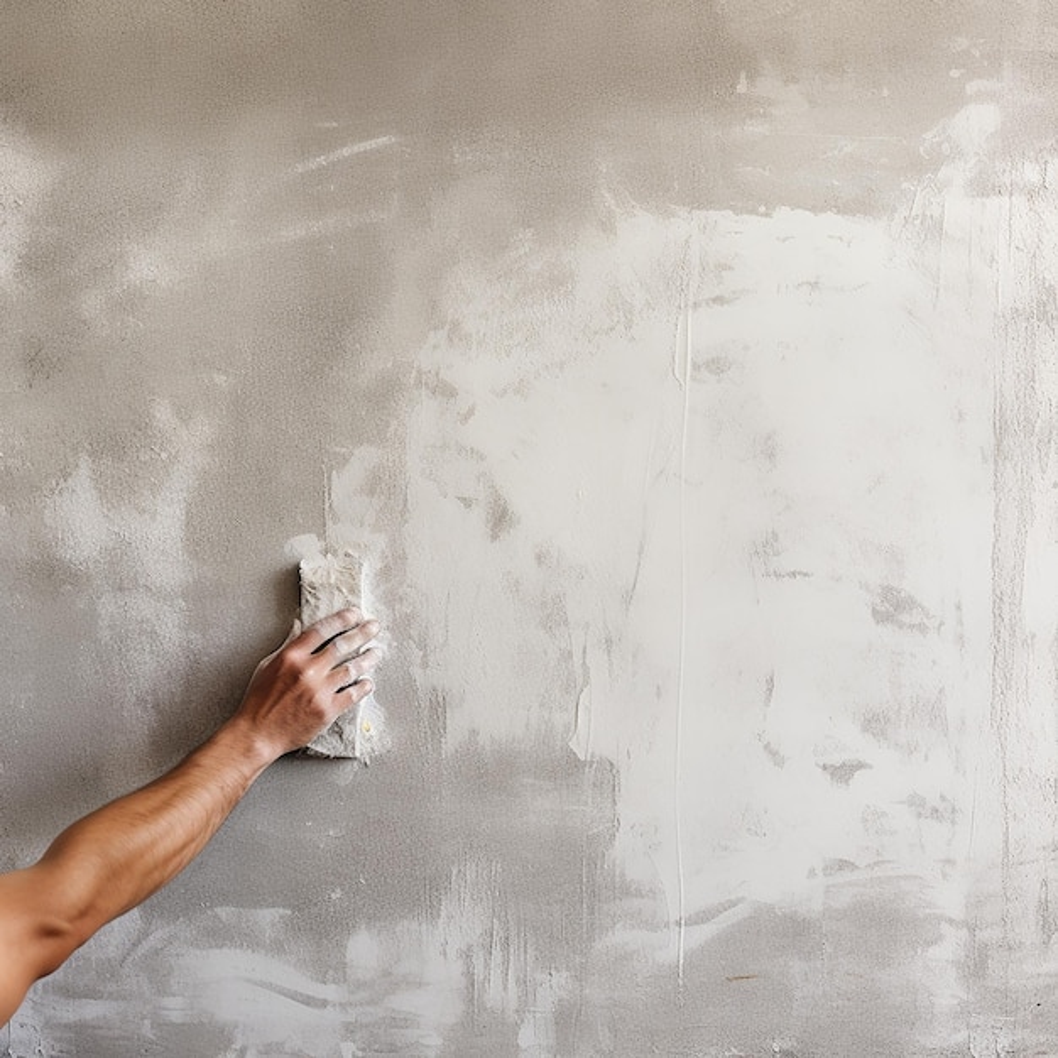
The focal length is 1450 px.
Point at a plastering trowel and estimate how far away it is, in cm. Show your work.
Position in the image: (318, 604)
Opposite edges: (327, 555), (357, 759)
Apparent span = √((357 - 327)² + (759 - 555)²) = 206 px
True span ≈ 19.5 cm
Distance = focal length · true span / apparent span = 1450 · 19.5 / 206 = 137.3 cm
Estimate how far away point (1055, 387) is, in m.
1.34
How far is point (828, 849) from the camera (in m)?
1.37
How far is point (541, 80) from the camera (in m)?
1.34
